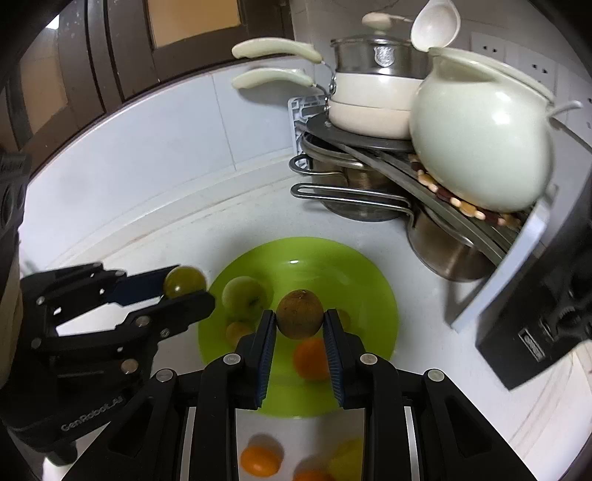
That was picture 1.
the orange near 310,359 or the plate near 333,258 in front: the orange
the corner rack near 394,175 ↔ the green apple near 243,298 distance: 19.9 cm
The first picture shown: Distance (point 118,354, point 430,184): 25.2 cm
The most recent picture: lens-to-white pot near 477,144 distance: 11.2 cm
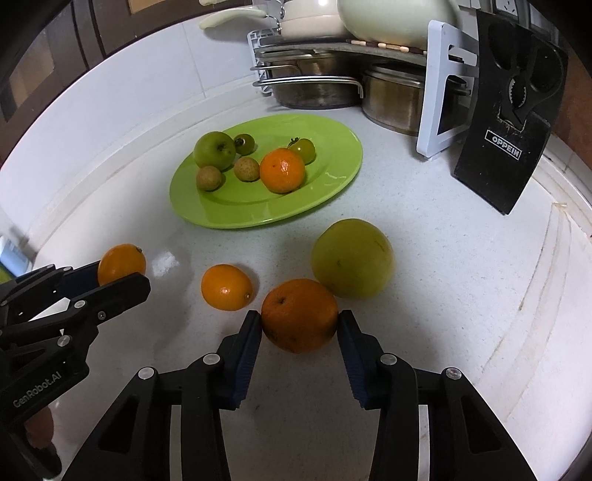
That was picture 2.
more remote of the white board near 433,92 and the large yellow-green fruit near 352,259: the white board
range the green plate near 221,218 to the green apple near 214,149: 9.5 cm
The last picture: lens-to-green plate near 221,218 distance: 18.4 cm
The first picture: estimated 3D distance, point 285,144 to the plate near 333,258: 27.1 cm
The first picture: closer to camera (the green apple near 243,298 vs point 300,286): the green apple near 243,298
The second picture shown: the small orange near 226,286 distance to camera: 13.7 cm
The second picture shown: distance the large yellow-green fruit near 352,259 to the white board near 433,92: 18.5 cm
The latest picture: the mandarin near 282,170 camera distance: 18.5 cm
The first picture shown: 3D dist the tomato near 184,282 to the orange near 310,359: 12.4 cm
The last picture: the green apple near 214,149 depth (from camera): 21.8 cm
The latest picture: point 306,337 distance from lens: 10.5 cm
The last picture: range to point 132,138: 33.5 cm
